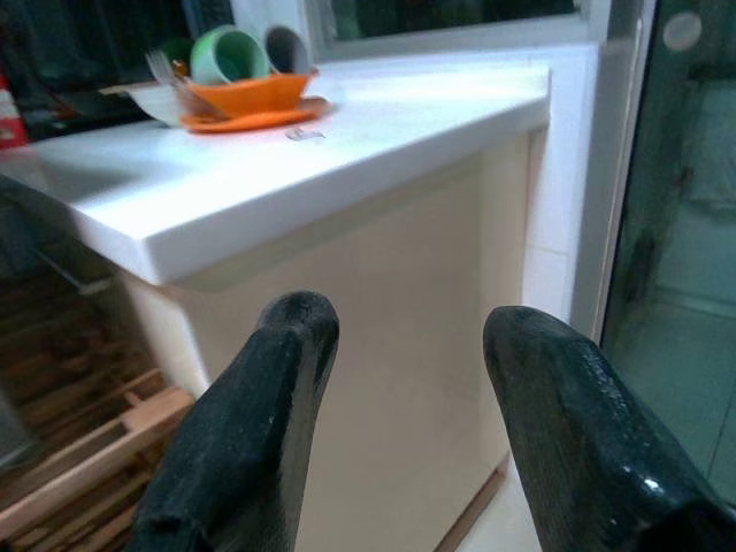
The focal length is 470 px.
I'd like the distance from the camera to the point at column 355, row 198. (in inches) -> about 15.3 inches
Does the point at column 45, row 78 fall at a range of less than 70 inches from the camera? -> yep
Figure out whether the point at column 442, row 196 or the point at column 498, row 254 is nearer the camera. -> the point at column 442, row 196
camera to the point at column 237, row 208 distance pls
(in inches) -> about 12.2 inches
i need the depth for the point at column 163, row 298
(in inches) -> about 12.6 inches
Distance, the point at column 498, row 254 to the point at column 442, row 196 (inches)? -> about 7.2 inches
